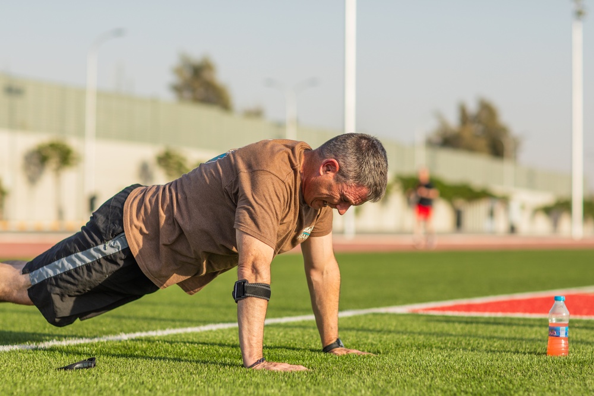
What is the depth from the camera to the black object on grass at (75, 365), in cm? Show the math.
Edge pixels: (57, 369), (95, 360)
True size parallel to the image plane ≈ 20.0 cm
Size in pixels = sqrt((95 - 57)^2 + (369 - 360)^2) = 39 px
Focal length ≈ 770 px
Depth = focal length * true size / size in pixels = 770 * 20.0 / 39 = 394.9 cm
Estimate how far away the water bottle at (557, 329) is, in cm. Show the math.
Edge pixels: (559, 295), (557, 356)
True size parallel to the image plane ≈ 35.8 cm
Size in pixels = sqrt((559 - 557)^2 + (356 - 295)^2) = 61 px
Depth = focal length * true size / size in pixels = 770 * 35.8 / 61 = 451.9 cm
